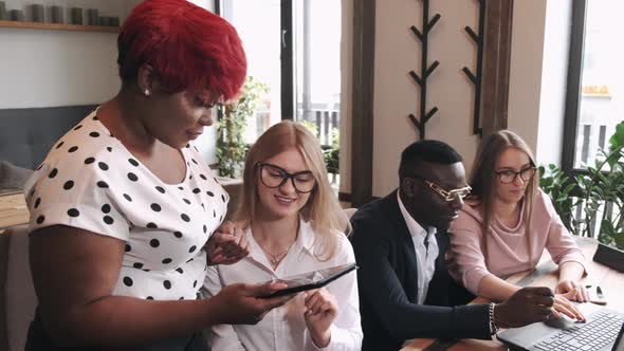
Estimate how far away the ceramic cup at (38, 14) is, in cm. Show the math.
Endpoints: (37, 3), (37, 22)
True size ~ 14.2 cm
Size in pixels = 22 - 3 = 19 px
Focal length ~ 570 px
Distance = focal length * true size / size in pixels = 570 * 14.2 / 19 = 426.0 cm
